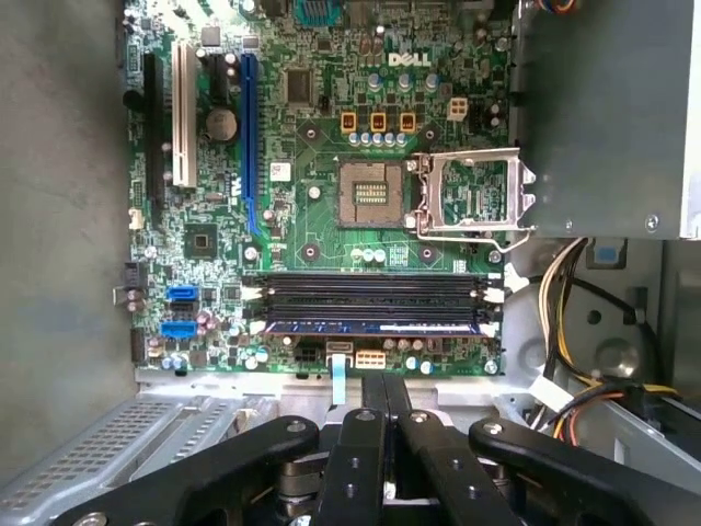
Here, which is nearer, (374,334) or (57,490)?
(57,490)

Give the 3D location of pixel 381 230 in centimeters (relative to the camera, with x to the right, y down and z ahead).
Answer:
(1.9, -2.4, 27.7)

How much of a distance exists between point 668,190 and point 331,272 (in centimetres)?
18.2

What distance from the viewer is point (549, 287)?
27.6 centimetres

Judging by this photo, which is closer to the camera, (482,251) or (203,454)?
(203,454)

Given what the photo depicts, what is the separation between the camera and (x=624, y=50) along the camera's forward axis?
0.16 m

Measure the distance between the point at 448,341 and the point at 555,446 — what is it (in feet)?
0.60

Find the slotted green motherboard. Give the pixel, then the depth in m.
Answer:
(319, 132), 0.274 m

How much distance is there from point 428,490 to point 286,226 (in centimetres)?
21.2

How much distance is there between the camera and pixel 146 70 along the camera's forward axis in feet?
0.88

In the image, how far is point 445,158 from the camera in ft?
0.87

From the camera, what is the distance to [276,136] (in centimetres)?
27.5

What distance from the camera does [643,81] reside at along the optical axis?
15.2cm

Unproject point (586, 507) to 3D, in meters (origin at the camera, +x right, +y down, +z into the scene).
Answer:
(0.047, 0.048, 0.086)

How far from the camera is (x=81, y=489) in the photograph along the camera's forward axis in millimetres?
190

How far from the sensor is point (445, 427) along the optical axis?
0.12 m

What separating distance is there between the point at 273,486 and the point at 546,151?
0.21 metres

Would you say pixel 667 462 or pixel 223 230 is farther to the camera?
pixel 223 230
